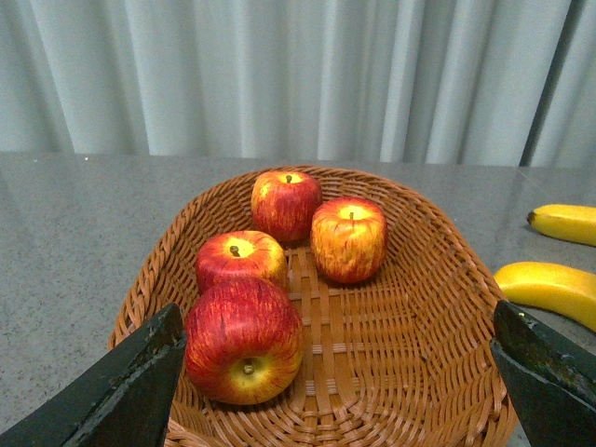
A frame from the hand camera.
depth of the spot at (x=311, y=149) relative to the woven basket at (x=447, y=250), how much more roughly 37.6 centimetres
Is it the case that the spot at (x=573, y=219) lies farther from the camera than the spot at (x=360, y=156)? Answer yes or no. no
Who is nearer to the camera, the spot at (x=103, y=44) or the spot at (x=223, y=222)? the spot at (x=223, y=222)
